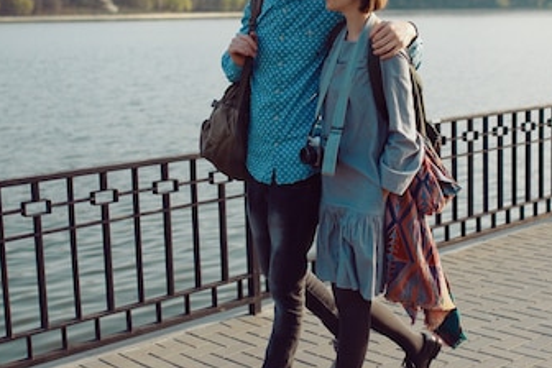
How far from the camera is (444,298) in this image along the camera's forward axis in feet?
13.1

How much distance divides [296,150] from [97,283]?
754cm

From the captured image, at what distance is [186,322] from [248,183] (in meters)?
2.00

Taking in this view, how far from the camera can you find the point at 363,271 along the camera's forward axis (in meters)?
3.84

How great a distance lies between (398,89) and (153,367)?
221cm

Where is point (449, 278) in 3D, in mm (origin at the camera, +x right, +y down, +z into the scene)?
(1171, 639, 6733)

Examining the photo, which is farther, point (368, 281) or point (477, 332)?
point (477, 332)

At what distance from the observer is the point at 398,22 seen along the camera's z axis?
3.84 metres

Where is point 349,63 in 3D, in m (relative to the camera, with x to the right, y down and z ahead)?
(0.28, -0.46, 3.77)

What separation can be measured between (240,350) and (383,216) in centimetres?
177

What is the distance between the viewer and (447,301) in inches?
158

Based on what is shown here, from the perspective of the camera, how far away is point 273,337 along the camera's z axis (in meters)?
4.26

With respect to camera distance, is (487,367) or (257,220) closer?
(257,220)

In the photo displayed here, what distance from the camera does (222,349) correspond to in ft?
17.7

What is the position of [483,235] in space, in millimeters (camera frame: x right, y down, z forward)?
(1648, 411, 7885)

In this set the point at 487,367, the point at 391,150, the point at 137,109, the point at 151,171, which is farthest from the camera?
the point at 137,109

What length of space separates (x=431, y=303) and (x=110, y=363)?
2016mm

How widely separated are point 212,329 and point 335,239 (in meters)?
2.09

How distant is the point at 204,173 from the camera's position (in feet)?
68.9

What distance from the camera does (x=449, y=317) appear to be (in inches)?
169

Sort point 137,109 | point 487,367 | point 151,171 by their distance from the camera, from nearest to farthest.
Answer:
point 487,367 → point 151,171 → point 137,109

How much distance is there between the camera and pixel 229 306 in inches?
236

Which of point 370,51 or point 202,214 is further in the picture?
point 202,214
